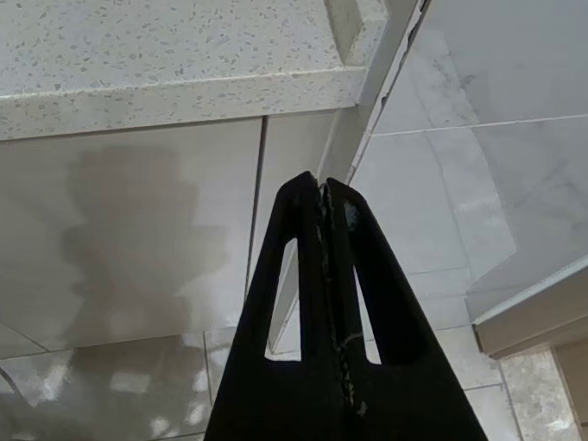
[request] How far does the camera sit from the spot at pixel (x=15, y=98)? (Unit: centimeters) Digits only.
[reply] 28.0
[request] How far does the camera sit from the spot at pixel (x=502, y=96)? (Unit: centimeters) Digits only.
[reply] 33.0
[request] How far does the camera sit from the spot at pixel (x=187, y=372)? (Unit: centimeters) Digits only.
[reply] 98.8
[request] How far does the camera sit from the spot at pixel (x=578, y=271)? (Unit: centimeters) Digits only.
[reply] 74.1
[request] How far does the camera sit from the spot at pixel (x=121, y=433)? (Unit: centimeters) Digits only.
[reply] 94.7
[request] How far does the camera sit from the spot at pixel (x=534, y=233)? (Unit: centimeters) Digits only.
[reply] 60.6
